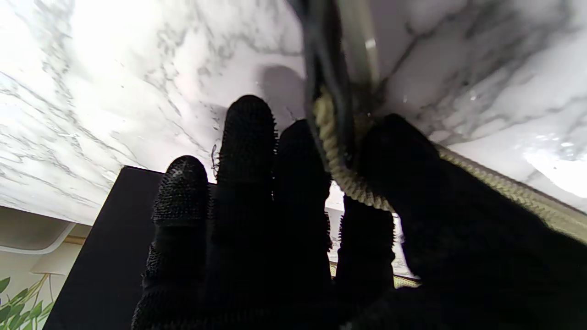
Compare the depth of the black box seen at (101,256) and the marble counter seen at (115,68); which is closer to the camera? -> the marble counter
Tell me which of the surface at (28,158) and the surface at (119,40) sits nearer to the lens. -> the surface at (119,40)
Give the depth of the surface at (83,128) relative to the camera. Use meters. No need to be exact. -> 0.15 metres
